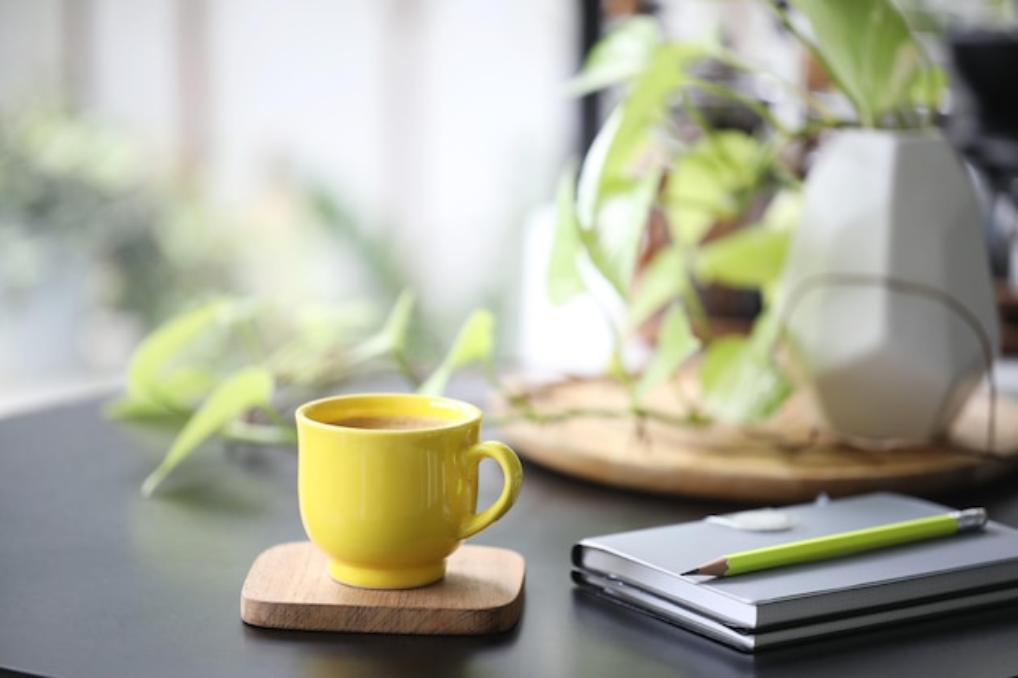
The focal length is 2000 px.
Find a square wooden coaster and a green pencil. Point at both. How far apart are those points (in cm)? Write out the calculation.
Square wooden coaster: pixel (384, 610), depth ≈ 73.8 cm
Green pencil: pixel (843, 542), depth ≈ 77.6 cm
Difference in the image plane ≈ 17.7 cm
Depth difference = 77.6 - 73.8 = 3.8 cm
Distance = sqrt(difference in the image plane^2 + depth difference^2) = sqrt(17.7^2 + 3.8^2) = 18.1 cm
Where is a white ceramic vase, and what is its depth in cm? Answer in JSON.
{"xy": [890, 286], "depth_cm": 96.2}
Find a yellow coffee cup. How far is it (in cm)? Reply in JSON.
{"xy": [395, 483], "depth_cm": 74.4}
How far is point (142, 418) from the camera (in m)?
1.09
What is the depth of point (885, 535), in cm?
78.9
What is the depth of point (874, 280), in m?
0.96
